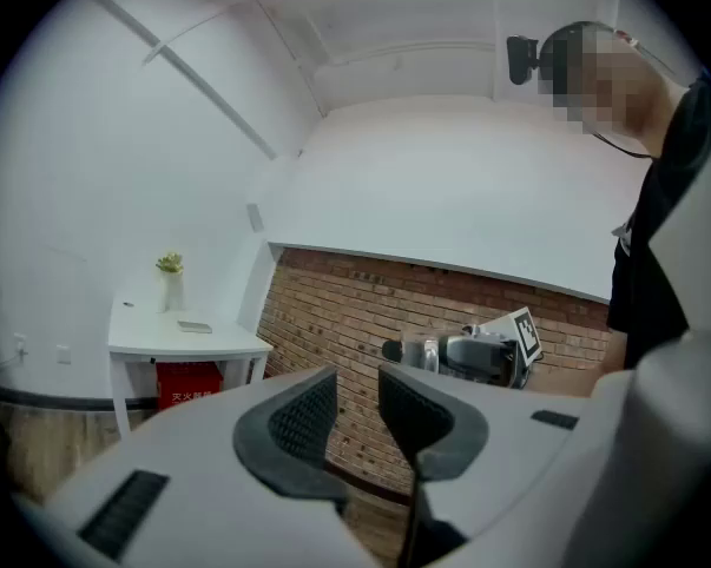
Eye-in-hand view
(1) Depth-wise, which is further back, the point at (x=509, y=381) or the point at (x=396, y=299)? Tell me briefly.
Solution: The point at (x=396, y=299) is deeper.
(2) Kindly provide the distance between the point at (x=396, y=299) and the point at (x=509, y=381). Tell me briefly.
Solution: About 32.8 inches apart.
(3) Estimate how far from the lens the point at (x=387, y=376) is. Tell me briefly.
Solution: 3.9 inches or so.
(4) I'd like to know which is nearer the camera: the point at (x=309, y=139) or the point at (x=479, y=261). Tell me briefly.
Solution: Should be the point at (x=479, y=261).
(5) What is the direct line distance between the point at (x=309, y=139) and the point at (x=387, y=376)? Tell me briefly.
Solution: The distance is about 82.5 inches.
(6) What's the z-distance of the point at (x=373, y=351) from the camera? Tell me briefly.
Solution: 37.3 inches from the camera.
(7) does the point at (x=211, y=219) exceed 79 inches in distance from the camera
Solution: No
